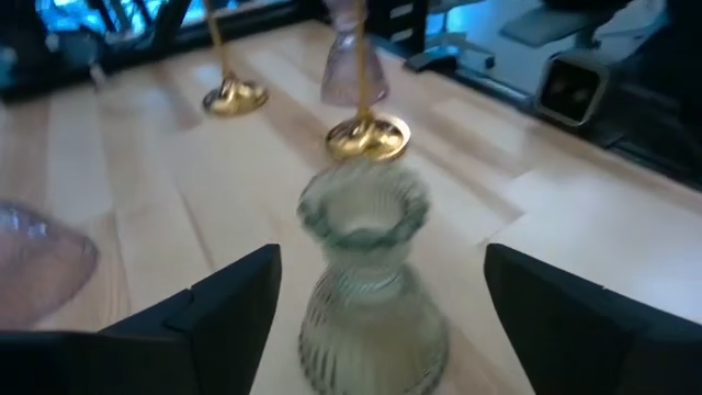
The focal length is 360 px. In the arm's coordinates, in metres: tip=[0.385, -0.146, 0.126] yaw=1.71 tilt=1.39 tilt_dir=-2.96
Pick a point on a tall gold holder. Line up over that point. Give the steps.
Tall gold holder: pixel (239, 97)
Going straight down, the gripper lands at: (386, 262)
Offset right in the picture ≈ -0.128 m
Offset up in the picture ≈ 0.275 m
Picture right, in the arm's axes = (cos(yaw), sin(yaw)) = (cos(1.71), sin(1.71)) = (-0.139, 0.990)
Picture up, in the arm's axes = (-sin(yaw), cos(yaw)) = (-0.990, -0.139)
Move = offset right · picture right + offset up · picture up = -0.128 · (-0.139, 0.990) + 0.275 · (-0.990, -0.139) = (-0.254, -0.165) m
New position = tip + move = (0.385, -0.146) + (-0.254, -0.165) = (0.131, -0.311) m
Length of the move = √((-0.254)² + (-0.165)²) = 0.303 m
Already lined up (within 0.02 m)? 0.303 ≥ 0.02, so no
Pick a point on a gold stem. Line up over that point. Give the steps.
Gold stem: pixel (215, 34)
Going straight down, the gripper lands at: (386, 262)
Offset right in the picture ≈ -0.131 m
Offset up in the picture ≈ 0.278 m
Picture right, in the arm's axes = (cos(yaw), sin(yaw)) = (cos(1.71), sin(1.71)) = (-0.139, 0.990)
Picture up, in the arm's axes = (-sin(yaw), cos(yaw)) = (-0.990, -0.139)
Move = offset right · picture right + offset up · picture up = -0.131 · (-0.139, 0.990) + 0.278 · (-0.990, -0.139) = (-0.257, -0.168) m
New position = tip + move = (0.385, -0.146) + (-0.257, -0.168) = (0.128, -0.314) m
Length of the move = √((-0.257)² + (-0.168)²) = 0.307 m
Already lined up (within 0.02 m)? 0.307 ≥ 0.02, so no
